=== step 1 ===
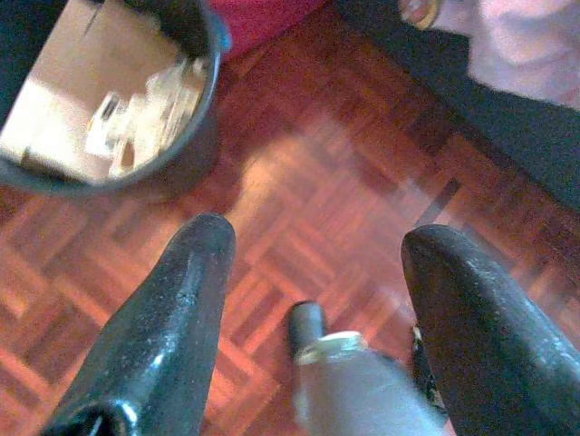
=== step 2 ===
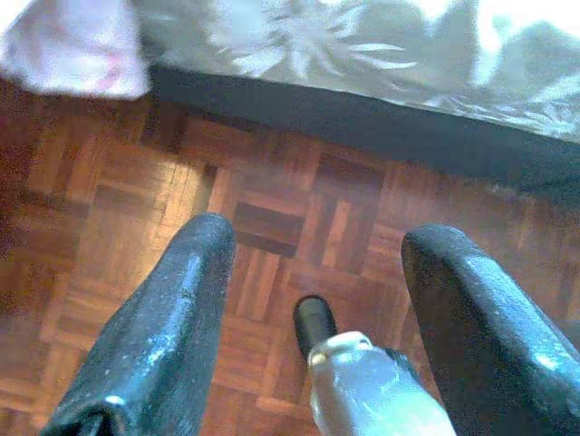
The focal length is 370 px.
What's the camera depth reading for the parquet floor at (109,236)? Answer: 26.3 inches
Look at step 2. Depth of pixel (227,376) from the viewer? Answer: 26.2 inches
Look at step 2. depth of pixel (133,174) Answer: 26.6 inches
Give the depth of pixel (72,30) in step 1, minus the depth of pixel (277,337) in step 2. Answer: -7.7 inches
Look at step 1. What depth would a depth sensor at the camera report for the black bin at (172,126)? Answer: 19.5 inches
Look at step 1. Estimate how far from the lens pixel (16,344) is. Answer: 25.0 inches
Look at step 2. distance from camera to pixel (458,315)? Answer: 2.8 inches
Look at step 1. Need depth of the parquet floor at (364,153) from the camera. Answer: 26.9 inches
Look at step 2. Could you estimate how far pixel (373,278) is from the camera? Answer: 27.0 inches
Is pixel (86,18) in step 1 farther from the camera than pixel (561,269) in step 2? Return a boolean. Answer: false
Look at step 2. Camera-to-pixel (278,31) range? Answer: 13.7 inches
